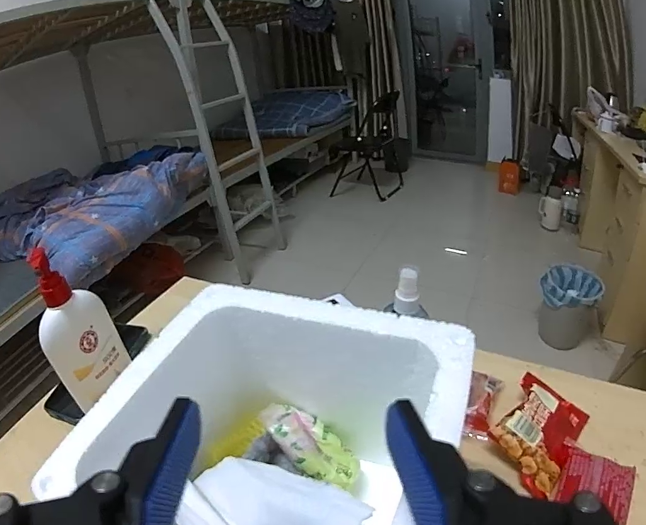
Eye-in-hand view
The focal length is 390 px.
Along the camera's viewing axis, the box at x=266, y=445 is 24.1 centimetres out.
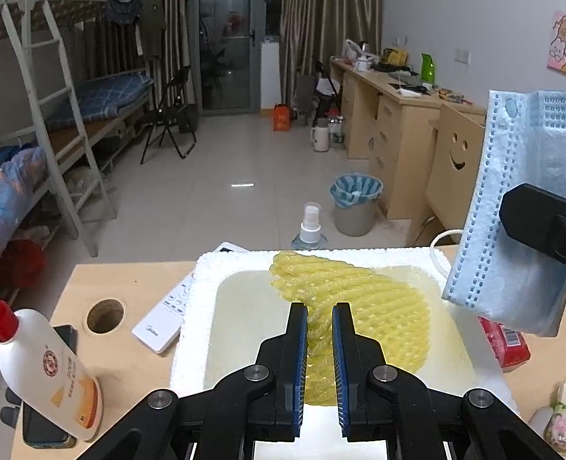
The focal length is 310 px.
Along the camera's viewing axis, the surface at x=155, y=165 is 246.7 centimetres out.
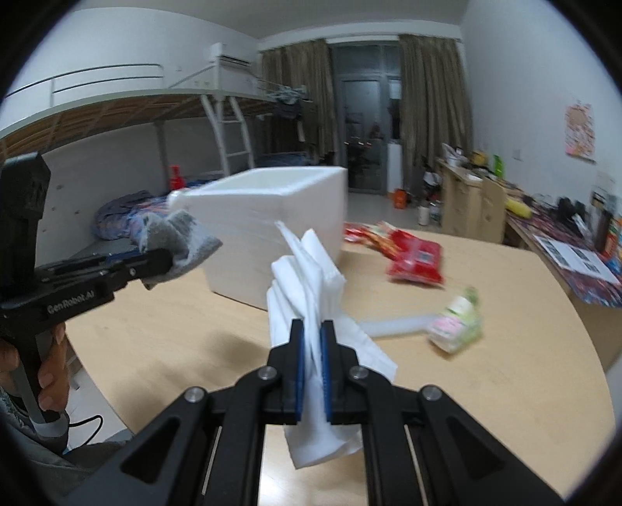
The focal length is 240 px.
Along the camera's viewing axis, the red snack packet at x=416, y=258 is 34.2 centimetres out.
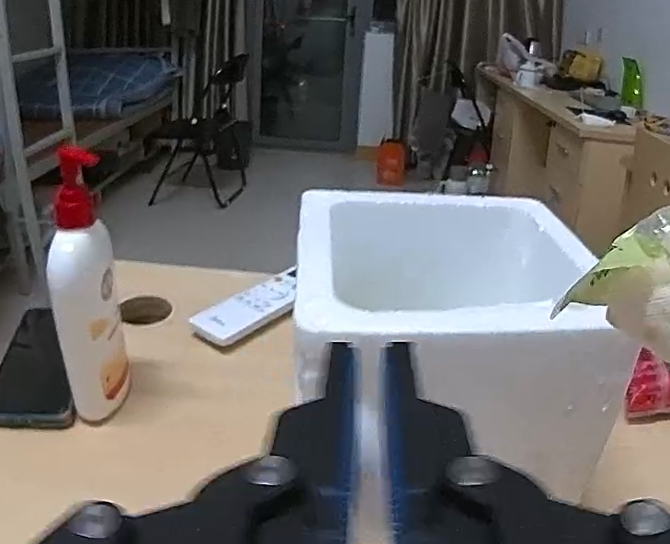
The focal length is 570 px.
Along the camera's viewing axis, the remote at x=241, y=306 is 53.1 centimetres out.
